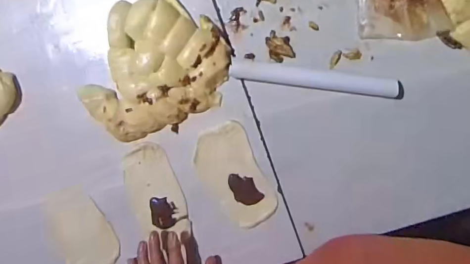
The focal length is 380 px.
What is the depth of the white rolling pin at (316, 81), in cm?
50.5
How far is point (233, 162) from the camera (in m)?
0.528
